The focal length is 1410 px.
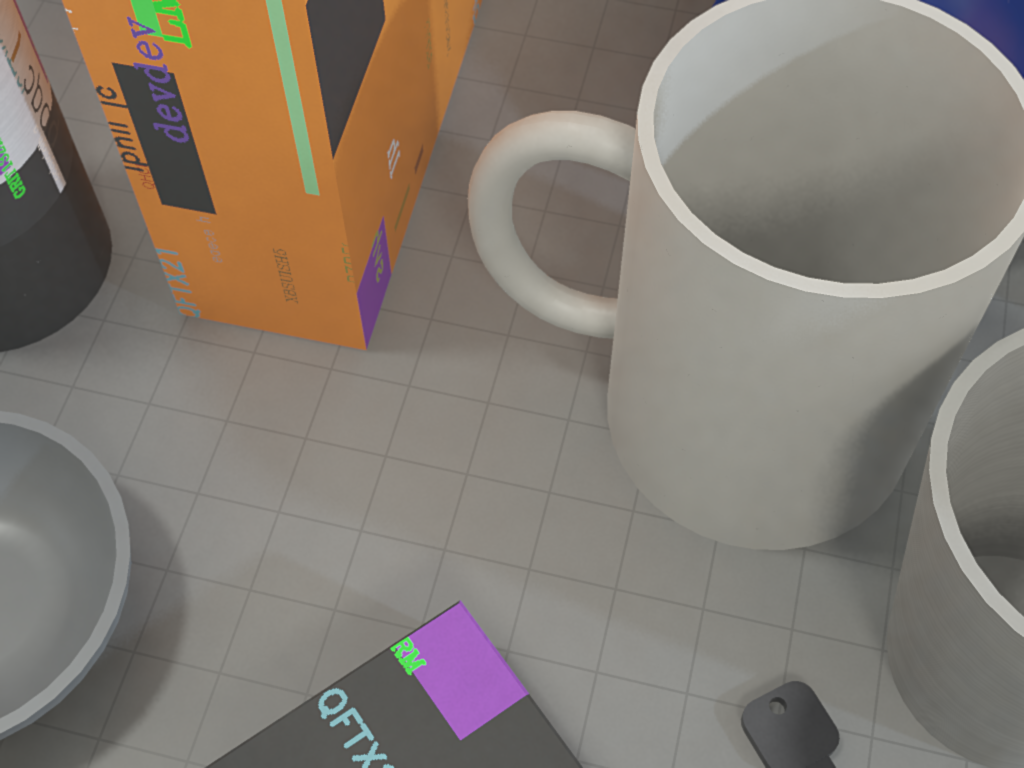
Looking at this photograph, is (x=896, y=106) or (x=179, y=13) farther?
(x=896, y=106)

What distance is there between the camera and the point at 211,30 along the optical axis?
0.276 meters

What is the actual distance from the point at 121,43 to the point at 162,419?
4.25 inches

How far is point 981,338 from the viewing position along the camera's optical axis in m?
0.370

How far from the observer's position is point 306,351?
36.9 cm

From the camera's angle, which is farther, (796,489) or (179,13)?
(796,489)

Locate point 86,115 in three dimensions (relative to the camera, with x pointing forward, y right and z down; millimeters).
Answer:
(411, -124, -78)

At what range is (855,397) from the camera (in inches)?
10.94

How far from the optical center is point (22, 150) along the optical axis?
1.065ft

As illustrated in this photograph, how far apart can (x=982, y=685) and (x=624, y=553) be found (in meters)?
0.095

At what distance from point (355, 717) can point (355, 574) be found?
0.168 feet

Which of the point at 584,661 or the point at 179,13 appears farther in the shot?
the point at 584,661

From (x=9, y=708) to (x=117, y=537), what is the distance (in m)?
0.044

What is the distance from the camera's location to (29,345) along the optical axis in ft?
1.217

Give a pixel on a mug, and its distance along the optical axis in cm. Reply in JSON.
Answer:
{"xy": [806, 189], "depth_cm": 33.7}

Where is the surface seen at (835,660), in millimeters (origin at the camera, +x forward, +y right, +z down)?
(326, 75, 64)

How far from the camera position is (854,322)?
25.4 centimetres

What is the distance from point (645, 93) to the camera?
0.271 metres
